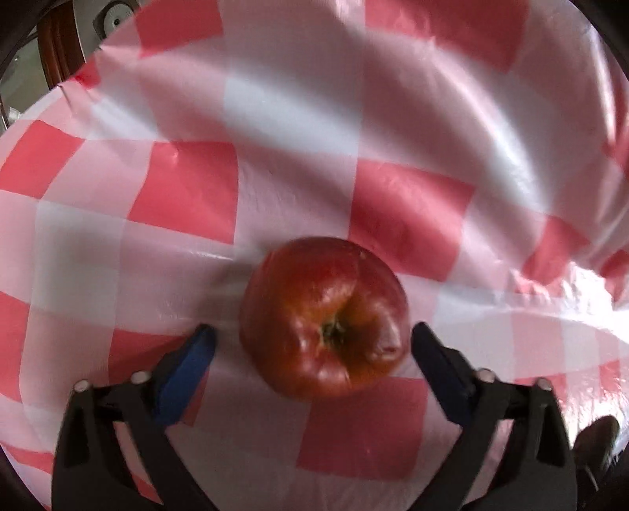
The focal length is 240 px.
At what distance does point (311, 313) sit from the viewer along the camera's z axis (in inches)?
2.59

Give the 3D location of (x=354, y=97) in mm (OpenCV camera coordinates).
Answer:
(15, -59, 74)

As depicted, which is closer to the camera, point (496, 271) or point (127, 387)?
point (127, 387)

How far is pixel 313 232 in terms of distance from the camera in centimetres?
11.5

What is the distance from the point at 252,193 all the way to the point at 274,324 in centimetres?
7.0

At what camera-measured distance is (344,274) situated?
0.231 feet

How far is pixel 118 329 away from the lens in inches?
3.14

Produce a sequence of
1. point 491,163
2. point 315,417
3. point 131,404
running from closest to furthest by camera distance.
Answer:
point 131,404 < point 491,163 < point 315,417

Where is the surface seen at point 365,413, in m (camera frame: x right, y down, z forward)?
(0.025, 0.073, 0.096)

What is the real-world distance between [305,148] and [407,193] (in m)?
0.05

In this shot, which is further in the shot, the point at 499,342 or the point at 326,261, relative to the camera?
the point at 499,342

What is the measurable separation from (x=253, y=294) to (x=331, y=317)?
0.090 feet

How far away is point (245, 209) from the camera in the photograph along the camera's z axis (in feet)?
0.38

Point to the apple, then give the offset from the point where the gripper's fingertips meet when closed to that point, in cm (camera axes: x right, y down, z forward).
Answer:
(324, 316), offset (0.3, -1.9, -6.4)

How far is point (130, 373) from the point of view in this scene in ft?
0.25

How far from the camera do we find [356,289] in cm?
6.9

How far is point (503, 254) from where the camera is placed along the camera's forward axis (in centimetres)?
10.4
